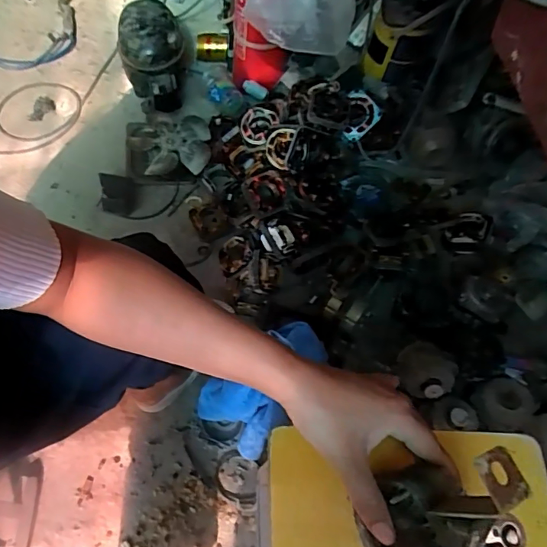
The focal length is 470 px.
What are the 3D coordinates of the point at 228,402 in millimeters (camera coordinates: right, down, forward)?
(-70, 196, 696)

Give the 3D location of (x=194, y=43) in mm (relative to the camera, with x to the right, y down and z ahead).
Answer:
(-206, -573, 1190)

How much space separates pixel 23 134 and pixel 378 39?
849 mm

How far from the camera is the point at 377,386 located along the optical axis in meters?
0.370

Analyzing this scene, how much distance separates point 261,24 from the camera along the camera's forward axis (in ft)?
2.092

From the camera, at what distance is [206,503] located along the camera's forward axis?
2.553ft

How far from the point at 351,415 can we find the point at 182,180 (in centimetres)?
81.2

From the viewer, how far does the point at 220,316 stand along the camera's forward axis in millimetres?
365

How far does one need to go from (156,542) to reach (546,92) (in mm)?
788

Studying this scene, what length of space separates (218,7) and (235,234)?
66.9cm

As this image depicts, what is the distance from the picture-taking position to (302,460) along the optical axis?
16.44 inches

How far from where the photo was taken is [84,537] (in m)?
0.723

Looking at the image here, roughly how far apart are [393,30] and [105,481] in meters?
1.098

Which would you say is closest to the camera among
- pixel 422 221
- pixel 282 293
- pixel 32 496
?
pixel 32 496

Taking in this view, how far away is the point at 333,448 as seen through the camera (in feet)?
1.130

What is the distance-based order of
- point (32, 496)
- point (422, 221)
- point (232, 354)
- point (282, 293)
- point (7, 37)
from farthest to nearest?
point (7, 37) → point (422, 221) → point (282, 293) → point (32, 496) → point (232, 354)

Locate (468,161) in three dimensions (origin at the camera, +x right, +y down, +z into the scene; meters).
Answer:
(0.417, -0.242, 1.133)

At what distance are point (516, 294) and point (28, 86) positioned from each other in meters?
1.191

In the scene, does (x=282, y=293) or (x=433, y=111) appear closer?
(x=282, y=293)

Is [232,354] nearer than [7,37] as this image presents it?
Yes

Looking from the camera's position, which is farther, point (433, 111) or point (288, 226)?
point (433, 111)

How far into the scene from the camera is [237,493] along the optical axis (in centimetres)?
79.2

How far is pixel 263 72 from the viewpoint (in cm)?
113.9
